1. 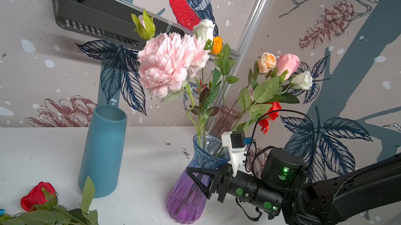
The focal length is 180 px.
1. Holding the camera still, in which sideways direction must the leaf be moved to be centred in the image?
Left.
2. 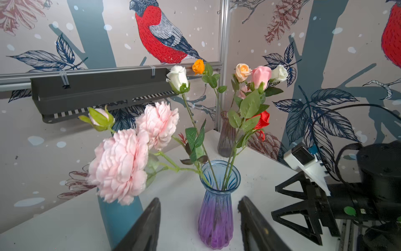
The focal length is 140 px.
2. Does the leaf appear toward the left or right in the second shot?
Right.
